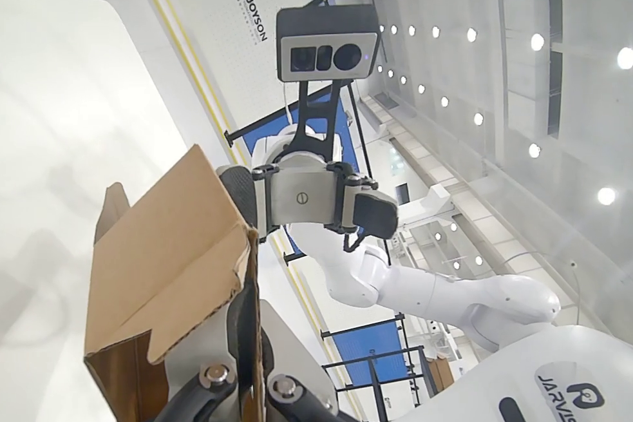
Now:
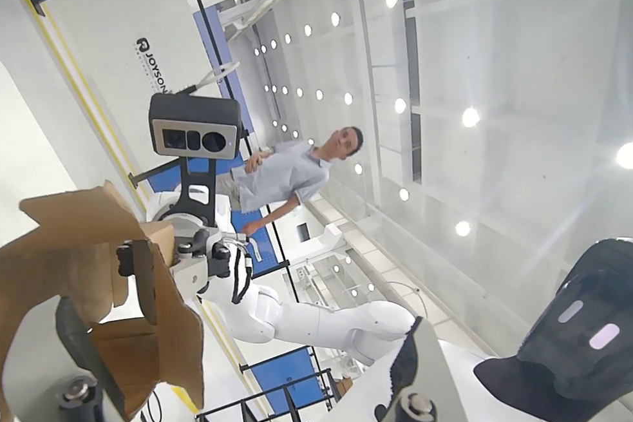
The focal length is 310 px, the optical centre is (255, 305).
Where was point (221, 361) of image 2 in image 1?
[303, 324]
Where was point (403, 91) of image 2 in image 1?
[542, 25]
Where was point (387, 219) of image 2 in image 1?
[509, 180]
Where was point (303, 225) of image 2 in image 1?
[403, 186]
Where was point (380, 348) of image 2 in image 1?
[509, 332]
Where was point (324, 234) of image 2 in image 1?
[427, 197]
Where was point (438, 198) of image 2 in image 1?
[578, 157]
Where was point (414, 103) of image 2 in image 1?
[555, 39]
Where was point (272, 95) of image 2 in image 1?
hidden
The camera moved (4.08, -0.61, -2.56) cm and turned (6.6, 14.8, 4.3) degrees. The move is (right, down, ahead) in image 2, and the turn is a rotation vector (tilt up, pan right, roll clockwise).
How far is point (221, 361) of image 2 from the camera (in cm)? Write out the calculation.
Same point in image 1: (303, 324)
Lens distortion: small
With the camera's turn undone = (303, 324) rotated by (-6.6, -14.8, -4.3) degrees = (225, 359)
Disparity in x = 225 − 221 = 4 px, too small to triangulate
Depth by eye ≈ 357.5 cm
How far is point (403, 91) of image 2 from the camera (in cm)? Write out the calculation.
Same point in image 1: (542, 25)
Lens distortion: too large to triangulate
Depth by eye ≈ 412.7 cm
